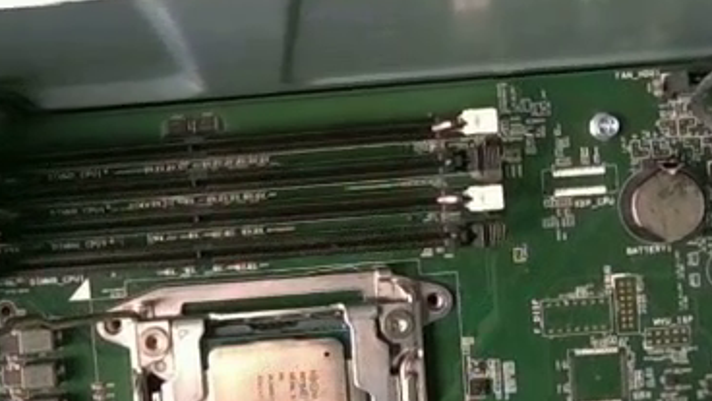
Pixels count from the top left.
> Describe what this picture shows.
A close-up of a green computer motherboard with a processor in a metal bracket, a row of long dark memory slots and a round coin battery, beside a grey surface along the top.
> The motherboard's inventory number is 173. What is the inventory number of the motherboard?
173
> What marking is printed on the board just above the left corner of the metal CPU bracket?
a white triangle
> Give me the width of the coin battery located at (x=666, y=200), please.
22 mm
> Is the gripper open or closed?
can't tell; no gripper is visible
